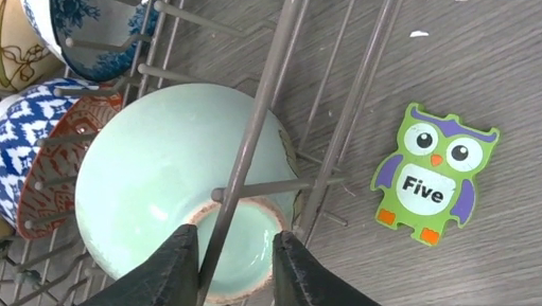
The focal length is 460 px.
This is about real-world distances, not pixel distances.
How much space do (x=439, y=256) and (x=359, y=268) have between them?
48 millimetres

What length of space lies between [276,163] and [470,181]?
0.344 ft

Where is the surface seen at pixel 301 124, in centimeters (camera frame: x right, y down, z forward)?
(2.0, -1.8, 30.4)

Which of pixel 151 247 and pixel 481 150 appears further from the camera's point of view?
pixel 481 150

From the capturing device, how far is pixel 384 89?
0.279 metres

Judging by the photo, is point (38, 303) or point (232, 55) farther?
point (38, 303)

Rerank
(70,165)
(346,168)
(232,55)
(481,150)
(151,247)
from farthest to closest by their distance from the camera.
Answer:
(232,55) → (346,168) → (70,165) → (481,150) → (151,247)

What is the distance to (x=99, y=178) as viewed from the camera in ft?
0.669

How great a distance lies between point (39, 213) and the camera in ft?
0.869

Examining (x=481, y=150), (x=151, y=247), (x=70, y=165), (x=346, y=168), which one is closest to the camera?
(x=151, y=247)

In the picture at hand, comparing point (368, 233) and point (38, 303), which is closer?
point (368, 233)

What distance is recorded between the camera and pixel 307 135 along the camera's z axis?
301 millimetres

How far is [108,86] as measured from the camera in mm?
293

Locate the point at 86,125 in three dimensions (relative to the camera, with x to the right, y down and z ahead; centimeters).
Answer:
(-11.1, -1.6, 27.1)

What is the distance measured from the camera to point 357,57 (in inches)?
11.27

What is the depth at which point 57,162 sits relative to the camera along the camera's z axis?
259mm

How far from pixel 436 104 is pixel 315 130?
74mm

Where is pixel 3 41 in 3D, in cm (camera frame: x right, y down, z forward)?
(-17.8, -7.4, 29.9)

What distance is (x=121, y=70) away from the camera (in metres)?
0.318

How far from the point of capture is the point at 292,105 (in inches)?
12.10

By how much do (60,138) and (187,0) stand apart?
151 mm

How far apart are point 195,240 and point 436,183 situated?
158 millimetres

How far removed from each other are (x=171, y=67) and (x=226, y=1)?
6.5 cm
